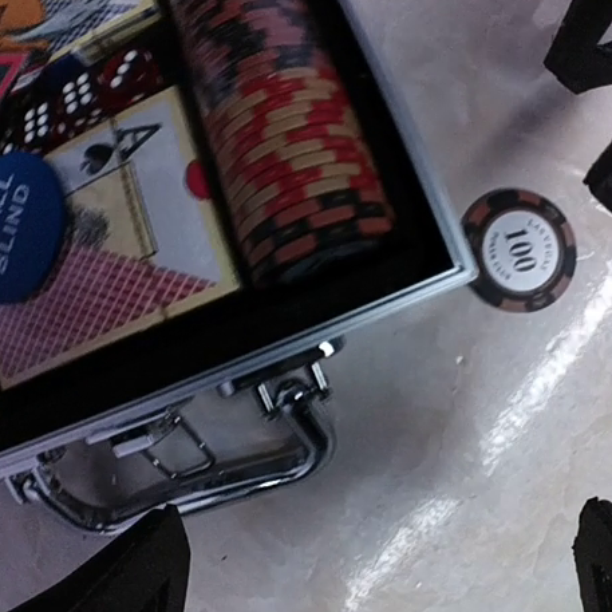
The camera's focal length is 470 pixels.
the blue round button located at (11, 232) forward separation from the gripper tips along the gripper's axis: 5.0 cm
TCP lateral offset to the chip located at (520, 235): Right 4.7 cm
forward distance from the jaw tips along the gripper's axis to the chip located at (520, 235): 8.2 cm
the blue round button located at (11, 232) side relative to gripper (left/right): Left
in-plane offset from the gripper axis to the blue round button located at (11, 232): Left 11.1 cm, then up 5.7 cm
